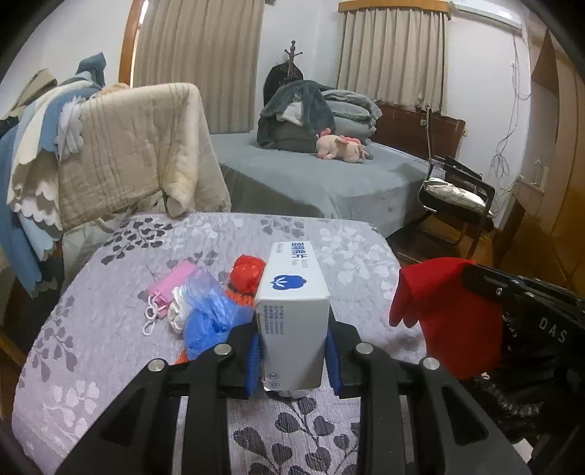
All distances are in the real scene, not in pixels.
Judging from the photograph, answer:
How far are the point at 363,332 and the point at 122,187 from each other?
1.789 feet

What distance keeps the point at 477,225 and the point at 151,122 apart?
1404mm

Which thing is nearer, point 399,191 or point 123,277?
point 123,277

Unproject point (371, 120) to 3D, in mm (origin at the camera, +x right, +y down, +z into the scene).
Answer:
(525, -854, 1249)

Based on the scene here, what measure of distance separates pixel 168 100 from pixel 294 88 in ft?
3.891

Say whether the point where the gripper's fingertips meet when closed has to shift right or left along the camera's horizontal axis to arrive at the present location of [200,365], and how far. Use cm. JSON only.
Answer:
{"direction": "left", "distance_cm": 3.1}

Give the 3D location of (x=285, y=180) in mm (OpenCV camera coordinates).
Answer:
(-25, -259, 819)

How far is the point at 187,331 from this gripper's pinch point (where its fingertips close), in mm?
113

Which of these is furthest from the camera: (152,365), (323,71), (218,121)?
(323,71)

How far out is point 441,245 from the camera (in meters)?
1.423

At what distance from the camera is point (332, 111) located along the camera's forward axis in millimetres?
1278

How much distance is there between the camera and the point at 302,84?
1.237m

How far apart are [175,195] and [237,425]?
0.404 meters

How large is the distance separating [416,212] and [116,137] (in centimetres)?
161.0

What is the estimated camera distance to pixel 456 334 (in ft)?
0.455

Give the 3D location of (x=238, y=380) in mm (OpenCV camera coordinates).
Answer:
(-18, 44, 64)

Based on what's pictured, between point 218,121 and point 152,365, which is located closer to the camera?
point 152,365

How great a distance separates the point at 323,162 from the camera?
44.36 inches

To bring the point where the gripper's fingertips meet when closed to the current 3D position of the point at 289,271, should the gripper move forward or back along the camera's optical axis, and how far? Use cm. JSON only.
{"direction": "back", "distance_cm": 2.1}

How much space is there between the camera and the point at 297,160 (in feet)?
3.562

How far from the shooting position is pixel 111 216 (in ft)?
1.292

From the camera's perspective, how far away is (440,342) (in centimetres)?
15.0

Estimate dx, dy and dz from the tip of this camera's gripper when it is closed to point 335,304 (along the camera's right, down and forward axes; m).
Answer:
(0.057, 0.039, 0.155)

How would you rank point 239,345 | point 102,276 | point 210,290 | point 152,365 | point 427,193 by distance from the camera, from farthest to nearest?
1. point 427,193
2. point 102,276
3. point 210,290
4. point 239,345
5. point 152,365

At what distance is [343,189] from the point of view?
0.787 metres

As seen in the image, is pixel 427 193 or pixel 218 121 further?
pixel 218 121

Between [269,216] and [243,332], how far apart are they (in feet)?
1.246
